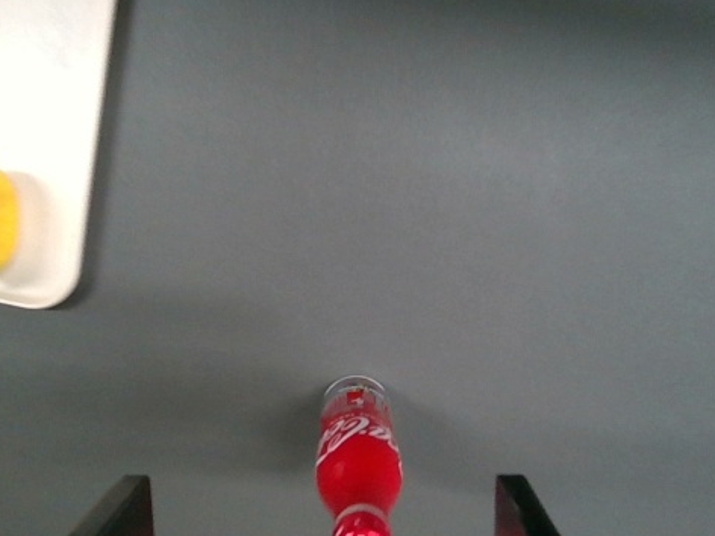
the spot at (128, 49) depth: 41cm
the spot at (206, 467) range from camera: 45cm
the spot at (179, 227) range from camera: 42cm
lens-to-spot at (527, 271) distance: 44cm
